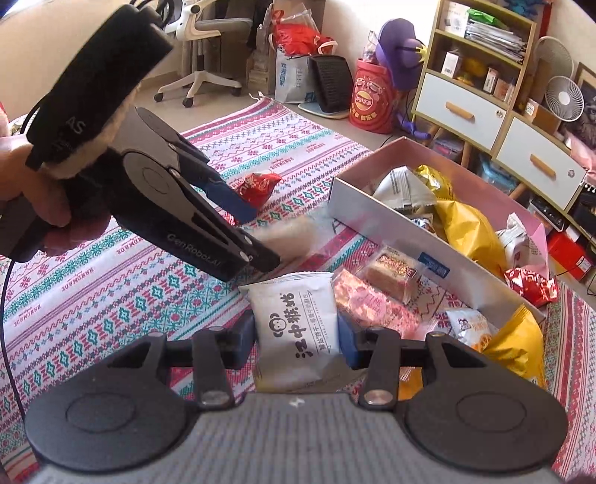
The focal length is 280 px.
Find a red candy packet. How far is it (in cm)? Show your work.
Position in the image: (258, 184)
Opposite edges: (244, 178), (270, 196)
Size in pixels = sqrt((270 - 244)^2 + (196 - 178)^2) = 32 px
Physical size ≈ 3.2 cm
Distance from the camera = focal length * physical size / size in pixels = 280 * 3.2 / 32 = 28.0 cm
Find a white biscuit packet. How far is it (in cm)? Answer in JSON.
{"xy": [298, 327], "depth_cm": 13.2}
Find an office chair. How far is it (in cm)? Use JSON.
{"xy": [223, 25], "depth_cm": 111.4}
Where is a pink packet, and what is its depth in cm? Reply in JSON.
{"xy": [372, 305], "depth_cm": 19.1}
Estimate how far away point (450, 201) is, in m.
0.273
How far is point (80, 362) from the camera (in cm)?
15.8
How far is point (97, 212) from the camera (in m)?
0.134
